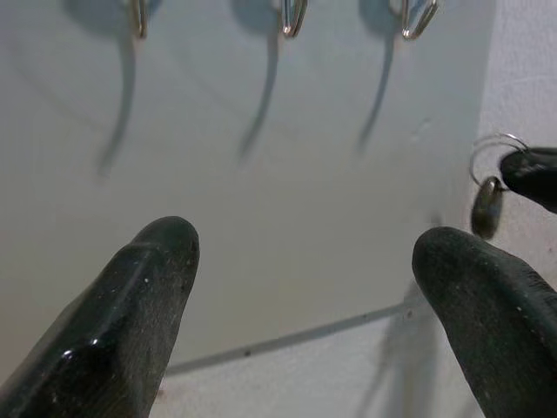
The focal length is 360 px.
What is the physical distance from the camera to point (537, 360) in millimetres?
58

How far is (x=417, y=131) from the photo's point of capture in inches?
7.54

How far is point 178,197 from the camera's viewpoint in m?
0.157

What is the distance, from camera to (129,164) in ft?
0.479

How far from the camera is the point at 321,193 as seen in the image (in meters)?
0.182

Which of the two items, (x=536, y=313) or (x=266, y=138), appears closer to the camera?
(x=536, y=313)

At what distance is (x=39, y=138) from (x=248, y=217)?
0.295 feet

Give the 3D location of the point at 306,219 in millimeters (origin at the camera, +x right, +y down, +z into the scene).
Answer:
(13, 6, 184)

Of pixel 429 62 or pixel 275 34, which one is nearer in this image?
pixel 275 34

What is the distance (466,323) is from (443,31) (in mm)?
159

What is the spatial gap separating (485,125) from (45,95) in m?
0.223

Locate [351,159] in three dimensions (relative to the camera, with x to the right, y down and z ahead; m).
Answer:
(0.036, -0.025, 0.182)

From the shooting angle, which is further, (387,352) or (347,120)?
(387,352)

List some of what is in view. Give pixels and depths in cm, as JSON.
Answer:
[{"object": "key", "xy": [486, 206], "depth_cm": 23.1}]

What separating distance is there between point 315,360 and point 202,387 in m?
0.071

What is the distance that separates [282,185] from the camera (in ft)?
0.567

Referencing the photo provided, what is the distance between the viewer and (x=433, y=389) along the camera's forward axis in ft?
0.911

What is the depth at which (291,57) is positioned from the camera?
0.510ft
